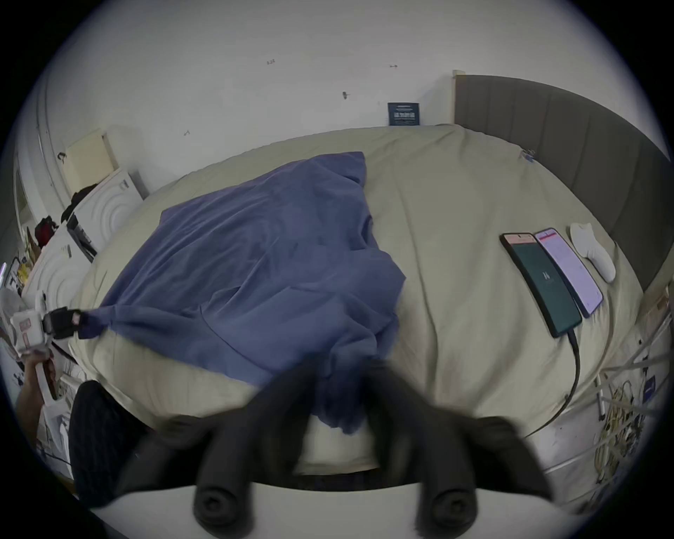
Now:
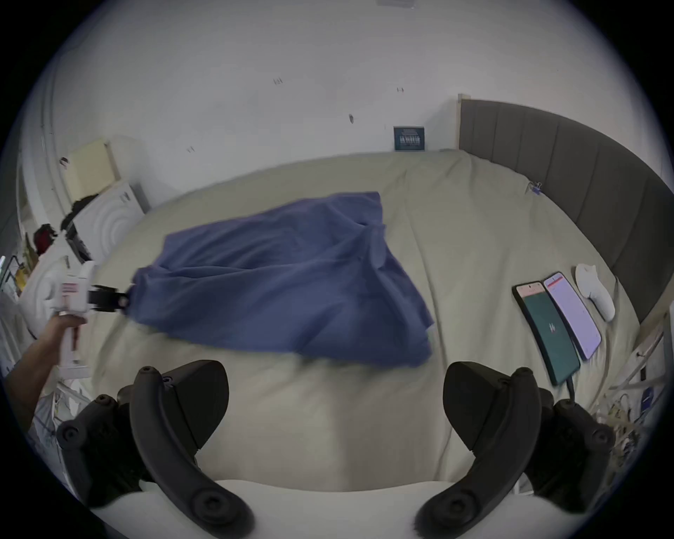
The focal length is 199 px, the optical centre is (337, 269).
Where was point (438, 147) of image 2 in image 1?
[433, 122]
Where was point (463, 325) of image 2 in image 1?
[446, 268]
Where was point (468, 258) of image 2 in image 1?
[453, 210]
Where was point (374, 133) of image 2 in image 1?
[369, 109]
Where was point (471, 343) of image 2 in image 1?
[455, 286]
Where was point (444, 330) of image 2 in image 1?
[426, 277]
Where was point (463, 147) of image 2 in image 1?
[459, 122]
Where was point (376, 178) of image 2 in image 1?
[365, 146]
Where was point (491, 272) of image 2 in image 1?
[478, 223]
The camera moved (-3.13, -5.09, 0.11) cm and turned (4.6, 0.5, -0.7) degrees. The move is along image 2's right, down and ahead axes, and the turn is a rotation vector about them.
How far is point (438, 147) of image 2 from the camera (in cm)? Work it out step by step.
Match in image 1: (433, 122)
Lens distortion: too large to triangulate
Depth ~ 90.4 cm
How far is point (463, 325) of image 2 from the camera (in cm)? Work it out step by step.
Match in image 1: (446, 268)
Lens distortion: too large to triangulate
Depth ~ 20.9 cm
